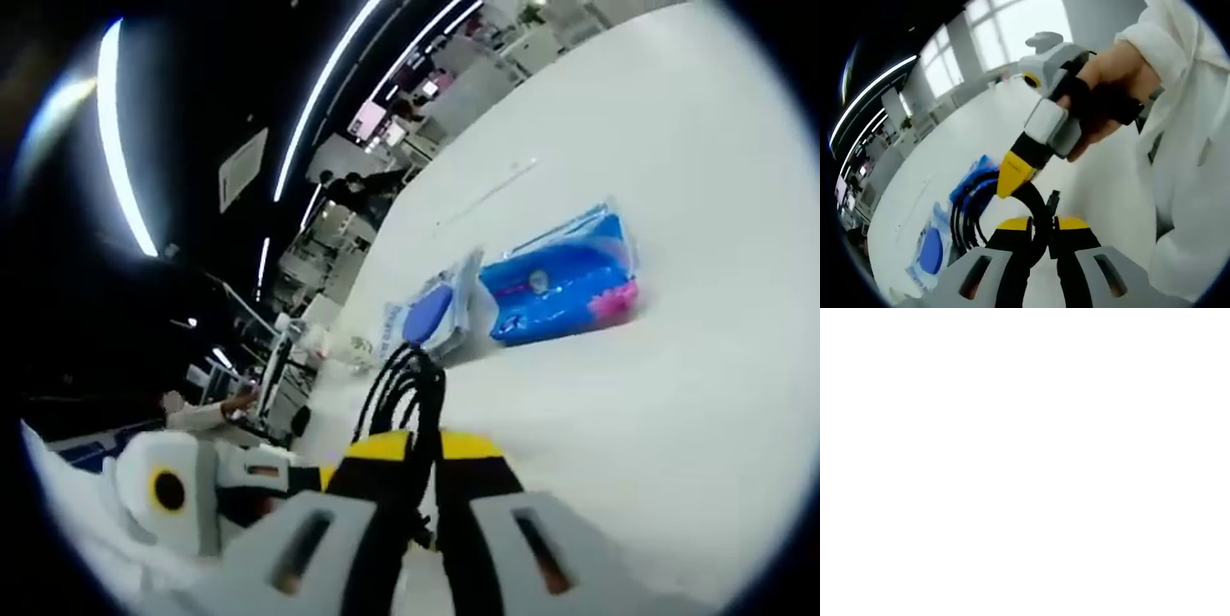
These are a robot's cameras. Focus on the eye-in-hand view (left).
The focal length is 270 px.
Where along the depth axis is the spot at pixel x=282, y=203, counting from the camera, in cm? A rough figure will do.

501 centimetres

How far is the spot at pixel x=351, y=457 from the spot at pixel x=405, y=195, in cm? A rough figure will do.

110 centimetres

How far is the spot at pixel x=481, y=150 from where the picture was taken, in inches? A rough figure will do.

22 inches

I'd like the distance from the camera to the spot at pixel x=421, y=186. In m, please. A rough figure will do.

0.89 metres

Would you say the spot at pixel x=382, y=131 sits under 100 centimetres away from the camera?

no

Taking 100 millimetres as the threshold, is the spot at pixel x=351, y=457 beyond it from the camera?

no

